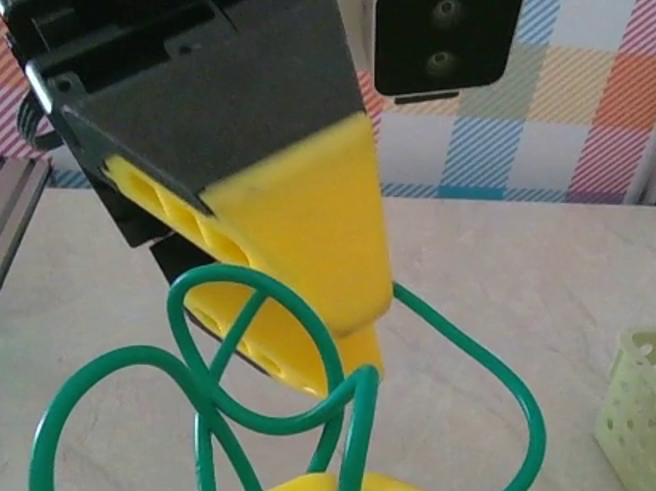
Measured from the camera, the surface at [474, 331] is 49.6 centimeters away.
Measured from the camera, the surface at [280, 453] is 36.9 centimeters away.
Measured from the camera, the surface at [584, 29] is 69.0 centimeters away.
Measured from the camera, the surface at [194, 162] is 11.3 centimeters away.
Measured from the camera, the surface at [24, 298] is 46.6 centimeters away.
